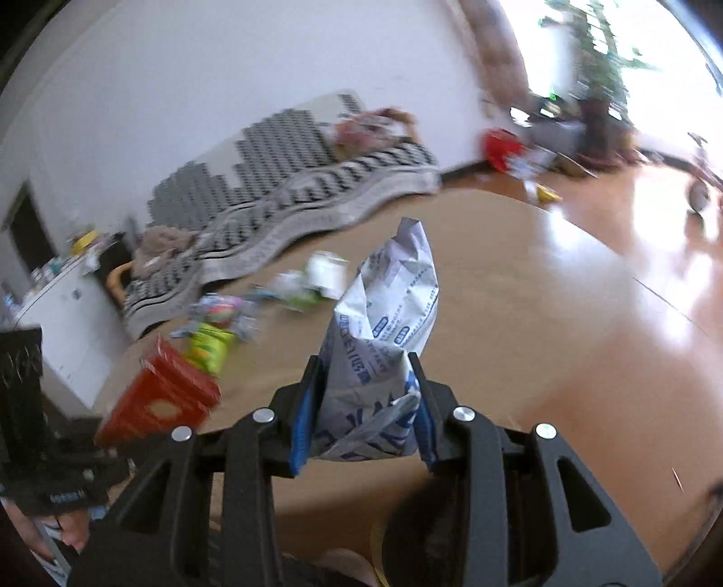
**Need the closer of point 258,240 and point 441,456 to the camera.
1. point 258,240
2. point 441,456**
2

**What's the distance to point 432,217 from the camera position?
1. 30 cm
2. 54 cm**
2

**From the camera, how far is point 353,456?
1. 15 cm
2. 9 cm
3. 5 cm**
2

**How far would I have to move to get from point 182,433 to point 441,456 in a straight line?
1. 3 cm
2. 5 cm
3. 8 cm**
3

